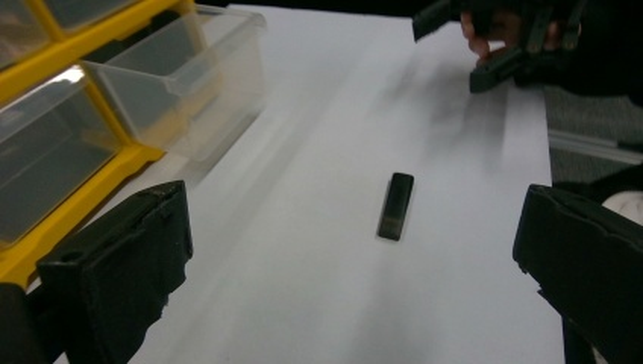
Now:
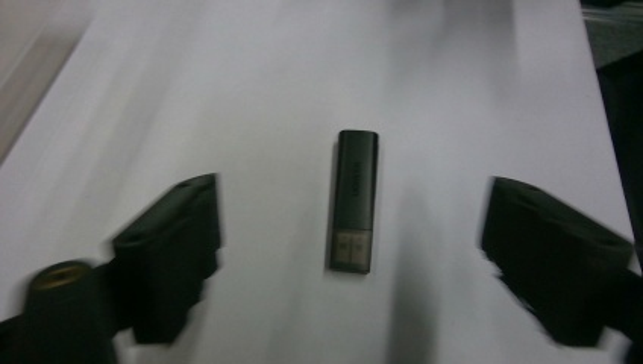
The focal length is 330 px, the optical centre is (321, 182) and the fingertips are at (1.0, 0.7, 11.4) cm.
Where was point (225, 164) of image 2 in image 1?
[327, 182]
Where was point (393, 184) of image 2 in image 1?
[419, 203]
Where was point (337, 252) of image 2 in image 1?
[383, 226]
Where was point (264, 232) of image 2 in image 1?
[345, 215]
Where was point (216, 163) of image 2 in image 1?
[323, 181]
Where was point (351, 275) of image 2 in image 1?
[389, 240]
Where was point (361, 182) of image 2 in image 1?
[401, 197]
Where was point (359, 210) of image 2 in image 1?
[399, 209]
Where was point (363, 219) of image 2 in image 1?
[400, 213]
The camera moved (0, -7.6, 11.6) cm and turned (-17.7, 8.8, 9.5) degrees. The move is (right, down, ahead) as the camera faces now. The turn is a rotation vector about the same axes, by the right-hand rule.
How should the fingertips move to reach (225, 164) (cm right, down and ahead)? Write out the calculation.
Same point in image 1: (327, 182)
Lens distortion: small
Corrected for the turn = (327, 182) rotated by (17.7, -8.8, -9.5) degrees = (266, 80)
Disparity in y = 80 - 164 = -84 px
Pixels from centre = 80 - 182 = -102 px
Depth = (focal length * move down - pixels from centre * move ahead) / disparity = (330 * (-7.6) - (-102) * 11.6) / (-84) = (-2508 - (-1183.2)) / (-84) = -1324.8 / (-84) = 15.8 cm
Right of the camera = (x - centre x) * depth / focal length = (225 - 321) * 15.8 / 330 = -4.6 cm
Down from the camera = (y - centre y) * depth / focal length = (164 - 182) * 15.8 / 330 = -0.9 cm
From the fingertips = (right, down, depth) - fingertips = (-4.6, -0.9, 15.8) - (1.0, 0.7, 11.4) = (-5.6, -1.6, 4.4) cm
Between the fingers? no
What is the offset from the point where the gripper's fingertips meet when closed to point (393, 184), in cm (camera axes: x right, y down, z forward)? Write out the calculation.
Same point in image 1: (419, 203)
Lens distortion: small
Corrected for the turn = (419, 203) rotated by (17.7, -8.8, -9.5) degrees = (362, 88)
Disparity in y = 88 - 184 = -96 px
Pixels from centre = 88 - 182 = -94 px
Depth = (focal length * move down - pixels from centre * move ahead) / disparity = (330 * (-7.6) - (-94) * 11.6) / (-96) = (-2508 - (-1090.4)) / (-96) = -1417.6 / (-96) = 14.8 cm
Right of the camera = (x - centre x) * depth / focal length = (393 - 321) * 14.8 / 330 = 3.2 cm
Down from the camera = (y - centre y) * depth / focal length = (184 - 182) * 14.8 / 330 = 0.1 cm
From the fingertips = (right, down, depth) - fingertips = (3.2, 0.1, 14.8) - (1.0, 0.7, 11.4) = (2.2, -0.6, 3.4) cm
Between the fingers? no
